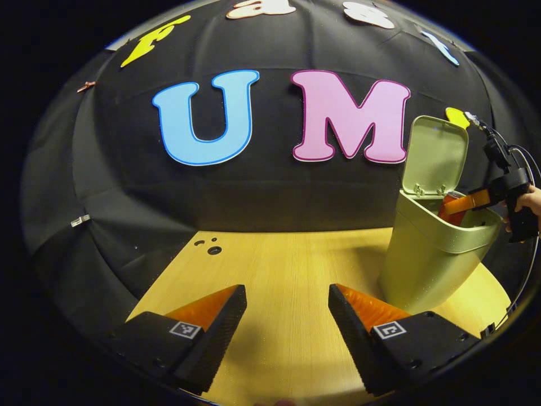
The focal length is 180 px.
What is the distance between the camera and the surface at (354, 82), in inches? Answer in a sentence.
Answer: From where the picture was taken, the surface at (354, 82) is about 13.6 inches away.
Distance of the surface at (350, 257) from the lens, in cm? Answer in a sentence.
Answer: The camera sees the surface at (350, 257) at a depth of 49.8 centimetres.
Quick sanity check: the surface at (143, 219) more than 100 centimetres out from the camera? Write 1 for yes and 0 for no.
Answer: 0
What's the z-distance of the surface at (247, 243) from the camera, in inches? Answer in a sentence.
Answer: The range from the camera to the surface at (247, 243) is 24.8 inches.
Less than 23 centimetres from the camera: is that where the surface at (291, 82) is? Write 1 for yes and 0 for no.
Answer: 0
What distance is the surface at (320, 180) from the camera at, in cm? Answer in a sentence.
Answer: The surface at (320, 180) appears at a camera distance of 51.5 centimetres.
